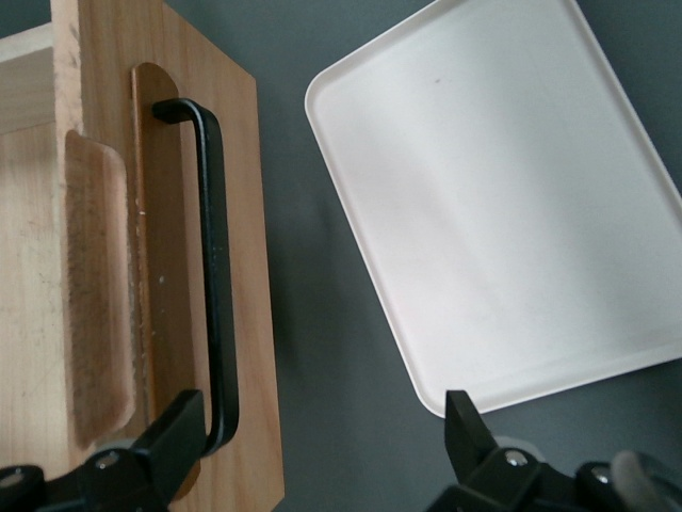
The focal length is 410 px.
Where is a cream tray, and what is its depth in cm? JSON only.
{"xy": [500, 213], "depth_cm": 39.8}
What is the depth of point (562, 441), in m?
0.373
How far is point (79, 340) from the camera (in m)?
0.160
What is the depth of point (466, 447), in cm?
11.1
